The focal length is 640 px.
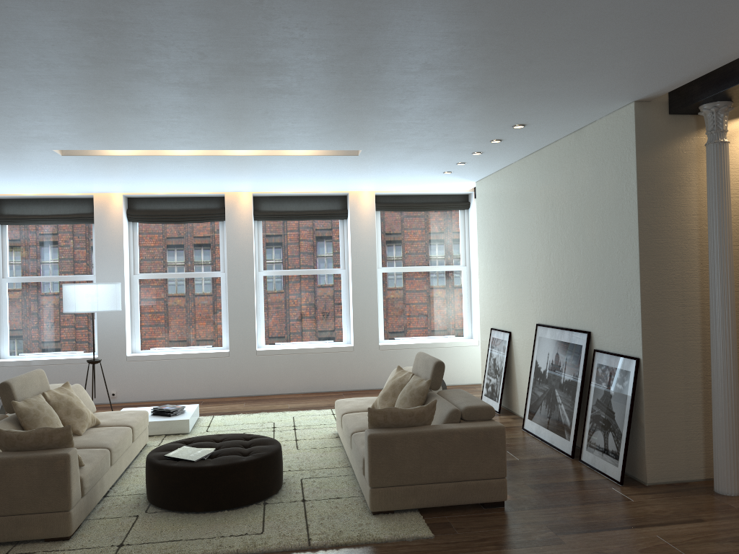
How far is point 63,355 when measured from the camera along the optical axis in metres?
9.40

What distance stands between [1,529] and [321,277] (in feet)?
20.7

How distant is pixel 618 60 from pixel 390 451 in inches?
117

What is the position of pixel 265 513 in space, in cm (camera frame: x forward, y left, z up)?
(456, 74, -168)

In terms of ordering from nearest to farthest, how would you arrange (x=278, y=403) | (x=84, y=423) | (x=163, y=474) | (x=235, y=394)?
(x=163, y=474), (x=84, y=423), (x=278, y=403), (x=235, y=394)

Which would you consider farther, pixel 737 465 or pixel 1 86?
pixel 737 465

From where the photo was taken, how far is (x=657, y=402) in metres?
4.99

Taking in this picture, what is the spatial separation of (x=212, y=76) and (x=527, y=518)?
3.61m

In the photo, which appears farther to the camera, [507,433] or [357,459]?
[507,433]

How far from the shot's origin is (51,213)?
933 centimetres

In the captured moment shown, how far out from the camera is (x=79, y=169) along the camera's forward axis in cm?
720

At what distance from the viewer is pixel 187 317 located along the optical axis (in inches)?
380

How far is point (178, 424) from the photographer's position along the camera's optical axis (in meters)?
7.04

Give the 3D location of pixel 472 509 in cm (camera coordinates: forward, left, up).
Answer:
(456, -73, -166)

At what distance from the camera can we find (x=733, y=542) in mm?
3888

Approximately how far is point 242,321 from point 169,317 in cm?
115

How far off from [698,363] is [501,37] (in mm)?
3114

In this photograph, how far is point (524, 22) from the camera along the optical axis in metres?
3.39

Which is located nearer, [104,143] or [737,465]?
[737,465]

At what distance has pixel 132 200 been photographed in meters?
9.52

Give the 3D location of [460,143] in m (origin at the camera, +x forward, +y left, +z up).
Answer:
(6.37, -0.91, 1.33)

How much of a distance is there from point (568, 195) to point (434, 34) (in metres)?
3.12

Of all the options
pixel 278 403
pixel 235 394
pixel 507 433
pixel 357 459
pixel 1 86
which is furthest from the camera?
pixel 235 394
